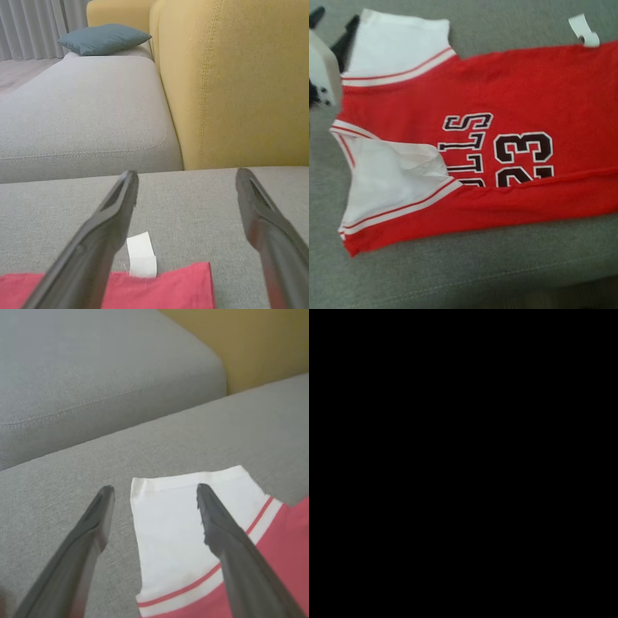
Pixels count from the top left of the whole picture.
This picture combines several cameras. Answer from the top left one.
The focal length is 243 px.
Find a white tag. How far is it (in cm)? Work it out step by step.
Pixel: (141, 255)
Opposite edges: (129, 256), (154, 254)
Size in the image = √((154 − 129)² + (256 − 254)²) = 25 px
Physical size ≈ 2.6 cm
Depth = focal length × physical size ÷ size in the image = 243 × 2.6 ÷ 25 = 25.3 cm
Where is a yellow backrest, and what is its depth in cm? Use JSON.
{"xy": [252, 68], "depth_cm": 42.5}
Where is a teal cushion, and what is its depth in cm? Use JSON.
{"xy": [104, 38], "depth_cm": 146.6}
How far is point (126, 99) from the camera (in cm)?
74.3
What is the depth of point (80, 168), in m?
0.53
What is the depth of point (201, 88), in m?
0.46
